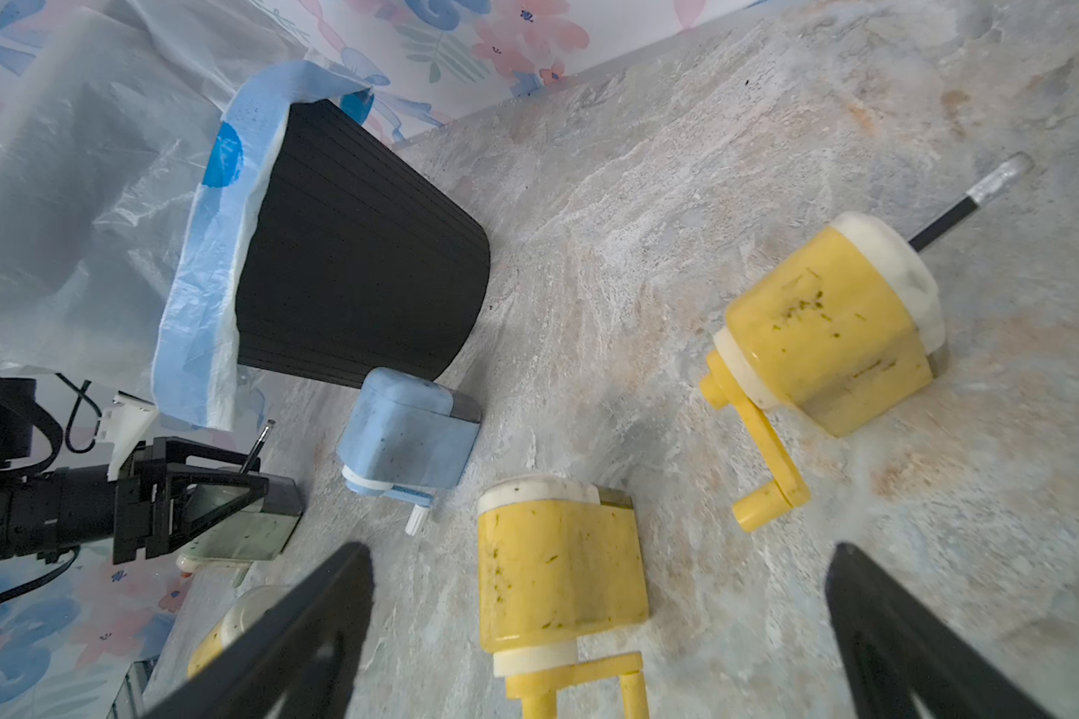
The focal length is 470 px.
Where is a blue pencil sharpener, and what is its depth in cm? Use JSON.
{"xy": [410, 432], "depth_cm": 31.8}
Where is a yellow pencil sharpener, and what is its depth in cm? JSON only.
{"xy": [559, 549], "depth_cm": 20.3}
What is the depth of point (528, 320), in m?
0.379
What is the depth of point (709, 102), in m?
0.347
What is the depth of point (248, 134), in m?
0.232
